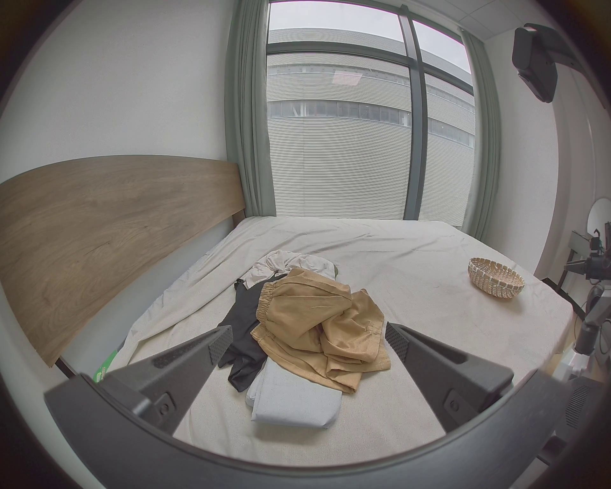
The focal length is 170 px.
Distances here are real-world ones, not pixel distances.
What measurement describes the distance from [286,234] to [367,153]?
3.528ft

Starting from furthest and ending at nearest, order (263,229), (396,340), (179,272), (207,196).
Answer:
1. (263,229)
2. (207,196)
3. (179,272)
4. (396,340)

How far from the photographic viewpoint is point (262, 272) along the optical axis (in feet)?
1.784

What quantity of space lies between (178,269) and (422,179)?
194.5 cm

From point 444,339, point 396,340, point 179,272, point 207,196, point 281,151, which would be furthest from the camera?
point 281,151

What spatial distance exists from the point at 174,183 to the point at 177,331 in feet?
1.924

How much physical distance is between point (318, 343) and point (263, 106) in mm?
1527

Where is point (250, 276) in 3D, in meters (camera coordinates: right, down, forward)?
(-0.178, 0.104, 0.520)

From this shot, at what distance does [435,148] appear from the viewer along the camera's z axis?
1174mm

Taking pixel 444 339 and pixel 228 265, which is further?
pixel 228 265

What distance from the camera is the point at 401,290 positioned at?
519 mm

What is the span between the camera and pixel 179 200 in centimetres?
60.7

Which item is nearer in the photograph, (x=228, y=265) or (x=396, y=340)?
(x=396, y=340)

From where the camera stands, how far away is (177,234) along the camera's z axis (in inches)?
23.28

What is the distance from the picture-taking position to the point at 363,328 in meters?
0.368

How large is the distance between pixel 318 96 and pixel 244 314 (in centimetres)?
168.7

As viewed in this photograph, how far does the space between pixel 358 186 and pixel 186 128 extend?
54.93 inches

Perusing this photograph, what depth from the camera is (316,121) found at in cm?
123.8

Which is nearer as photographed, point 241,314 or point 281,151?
point 241,314

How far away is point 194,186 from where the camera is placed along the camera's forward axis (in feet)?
2.330

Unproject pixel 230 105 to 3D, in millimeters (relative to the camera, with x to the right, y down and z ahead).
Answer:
(-613, -1138, 1028)

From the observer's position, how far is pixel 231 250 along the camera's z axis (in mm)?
789

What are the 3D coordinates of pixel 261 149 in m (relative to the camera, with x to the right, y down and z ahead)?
(-0.347, -0.755, 1.178)
